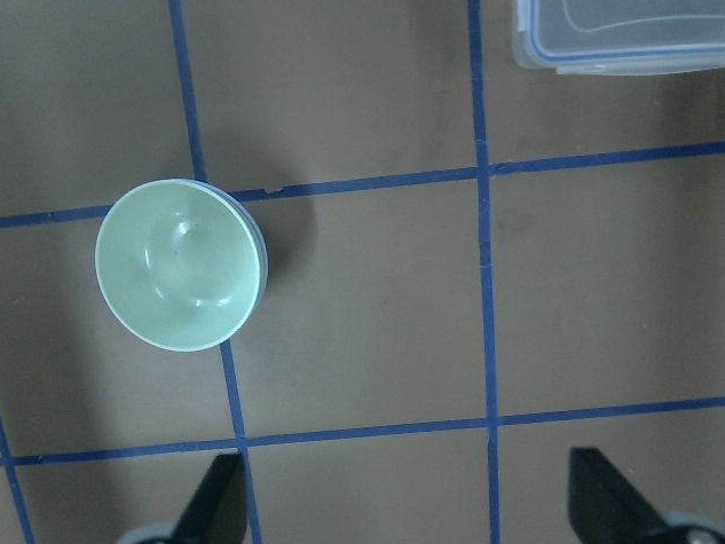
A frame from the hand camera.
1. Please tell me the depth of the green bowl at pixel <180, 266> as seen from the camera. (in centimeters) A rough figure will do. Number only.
48
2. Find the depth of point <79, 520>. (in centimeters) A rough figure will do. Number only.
55
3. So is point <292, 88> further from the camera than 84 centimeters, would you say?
Nope.
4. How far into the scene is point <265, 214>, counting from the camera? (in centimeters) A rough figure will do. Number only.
47
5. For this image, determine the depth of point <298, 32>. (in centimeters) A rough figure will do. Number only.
44
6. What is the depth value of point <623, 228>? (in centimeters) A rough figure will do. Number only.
47
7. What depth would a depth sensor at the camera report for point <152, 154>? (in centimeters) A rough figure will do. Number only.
46
